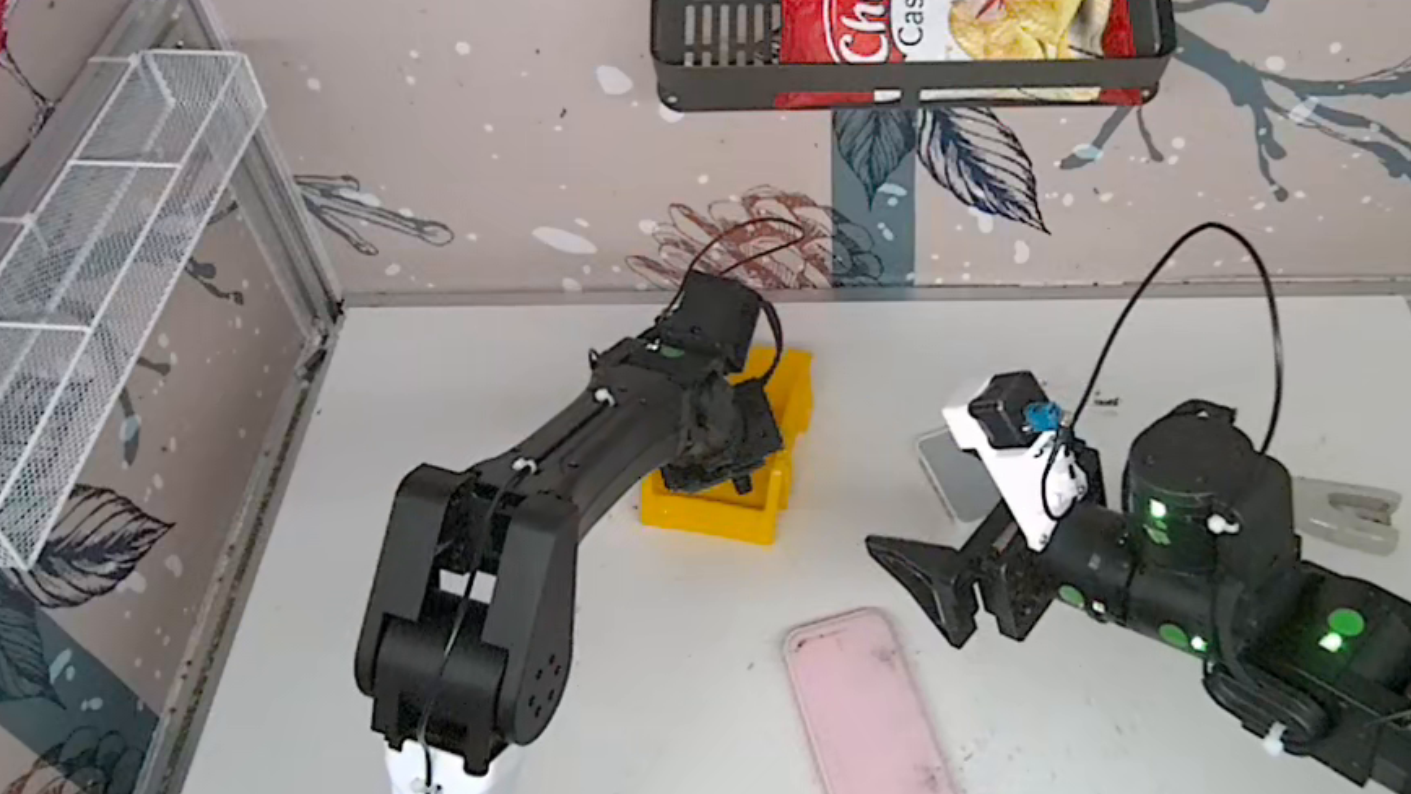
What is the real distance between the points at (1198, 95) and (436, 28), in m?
0.698
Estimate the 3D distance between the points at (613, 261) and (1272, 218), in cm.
68.6
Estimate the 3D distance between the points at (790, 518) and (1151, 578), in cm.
49.5
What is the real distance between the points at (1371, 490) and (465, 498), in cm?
80.8
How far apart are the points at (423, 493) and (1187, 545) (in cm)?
37.4
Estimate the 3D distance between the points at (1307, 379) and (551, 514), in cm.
85.5
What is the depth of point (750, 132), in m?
1.137
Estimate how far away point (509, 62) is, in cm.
107.4
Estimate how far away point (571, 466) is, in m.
0.643
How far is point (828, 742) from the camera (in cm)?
89.5
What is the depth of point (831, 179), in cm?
118.0
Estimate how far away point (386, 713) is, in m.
0.602
